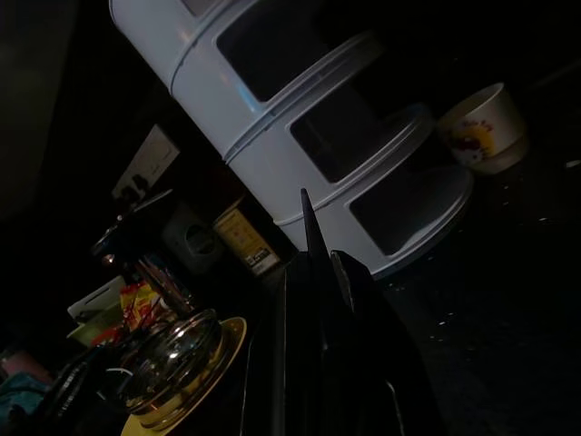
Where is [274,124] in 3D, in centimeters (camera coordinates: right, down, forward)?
(-1.6, -9.0, 38.6)

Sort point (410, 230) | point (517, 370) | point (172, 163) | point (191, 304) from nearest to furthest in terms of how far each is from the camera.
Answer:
1. point (517, 370)
2. point (410, 230)
3. point (191, 304)
4. point (172, 163)

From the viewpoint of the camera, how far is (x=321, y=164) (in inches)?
15.92

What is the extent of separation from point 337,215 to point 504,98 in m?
0.240

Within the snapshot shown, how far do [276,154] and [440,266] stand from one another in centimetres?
20.3

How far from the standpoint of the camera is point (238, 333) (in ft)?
1.719

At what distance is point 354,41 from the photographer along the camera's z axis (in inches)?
15.45

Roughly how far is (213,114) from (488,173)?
1.106 feet

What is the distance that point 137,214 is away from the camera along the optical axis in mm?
672

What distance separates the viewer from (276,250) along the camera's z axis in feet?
2.470

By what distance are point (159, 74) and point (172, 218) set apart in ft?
1.079

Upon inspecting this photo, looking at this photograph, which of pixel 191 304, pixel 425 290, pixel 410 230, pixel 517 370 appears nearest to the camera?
pixel 517 370

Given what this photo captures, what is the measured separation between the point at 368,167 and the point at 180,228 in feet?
1.442

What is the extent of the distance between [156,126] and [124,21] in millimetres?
418

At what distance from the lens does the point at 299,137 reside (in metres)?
0.393

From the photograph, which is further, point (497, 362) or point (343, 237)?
point (343, 237)

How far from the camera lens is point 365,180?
39.3 cm

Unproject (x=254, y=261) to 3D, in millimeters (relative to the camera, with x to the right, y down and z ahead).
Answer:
(-72, 100, 750)

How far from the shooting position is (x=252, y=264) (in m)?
0.751

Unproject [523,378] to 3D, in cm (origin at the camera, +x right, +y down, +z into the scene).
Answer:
(13.1, 9.4, 20.8)

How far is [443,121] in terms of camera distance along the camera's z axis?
0.470 m

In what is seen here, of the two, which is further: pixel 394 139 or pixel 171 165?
pixel 171 165

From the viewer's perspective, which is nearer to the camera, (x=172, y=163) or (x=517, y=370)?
(x=517, y=370)
